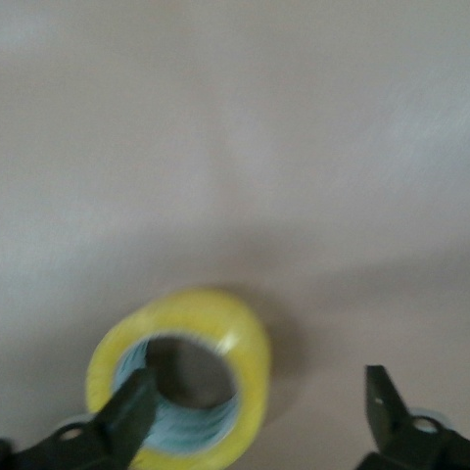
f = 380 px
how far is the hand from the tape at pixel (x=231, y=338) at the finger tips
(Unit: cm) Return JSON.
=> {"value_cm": 5.7}
